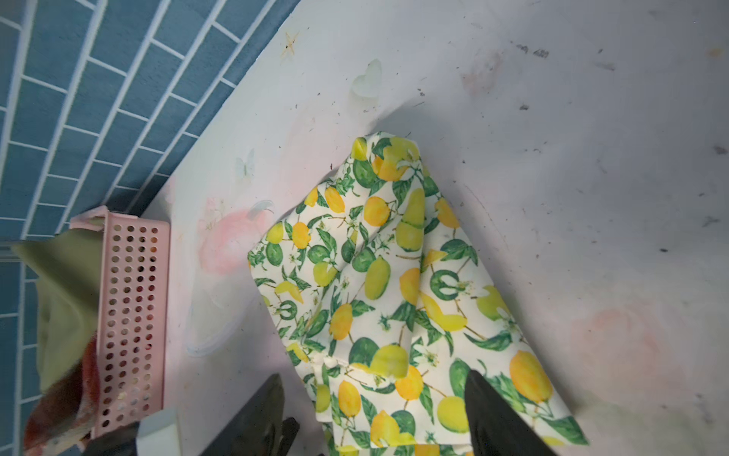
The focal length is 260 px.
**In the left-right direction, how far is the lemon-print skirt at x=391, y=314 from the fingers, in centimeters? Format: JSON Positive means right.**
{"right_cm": 1.4}

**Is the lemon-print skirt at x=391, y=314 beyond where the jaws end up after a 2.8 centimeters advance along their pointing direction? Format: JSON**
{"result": true}

